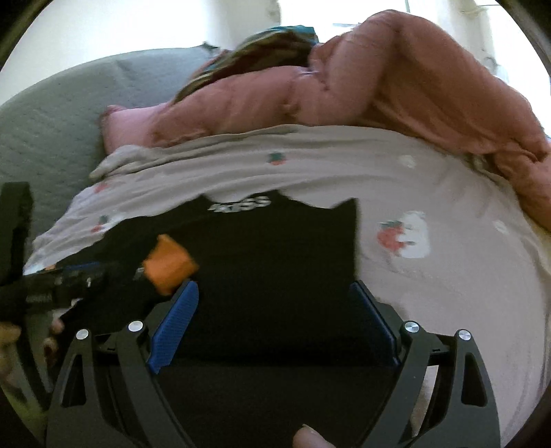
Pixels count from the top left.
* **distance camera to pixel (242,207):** 12.7 inches.
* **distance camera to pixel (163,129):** 20.9 inches.
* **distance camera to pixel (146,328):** 2.7 inches.
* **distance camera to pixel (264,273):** 9.0 inches.
